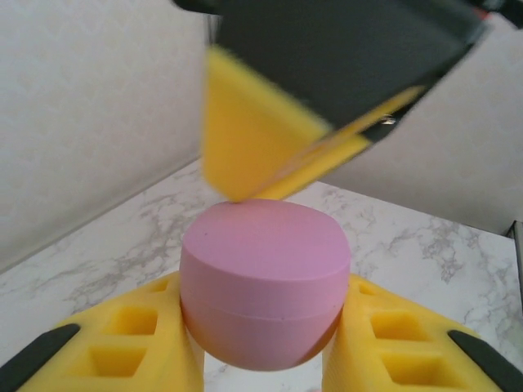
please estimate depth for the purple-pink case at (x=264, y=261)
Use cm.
approximately 6.1cm
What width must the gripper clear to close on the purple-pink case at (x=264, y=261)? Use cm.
approximately 3.5cm
